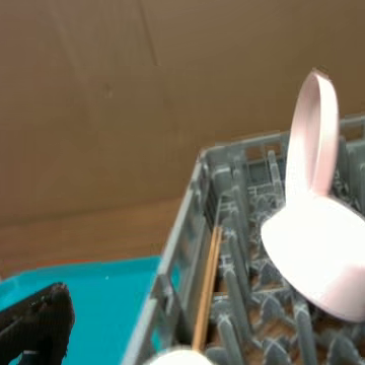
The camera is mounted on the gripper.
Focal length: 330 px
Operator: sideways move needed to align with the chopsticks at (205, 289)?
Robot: 0.025 m to the left.
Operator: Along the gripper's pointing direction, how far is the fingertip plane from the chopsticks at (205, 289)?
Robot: 0.205 m.
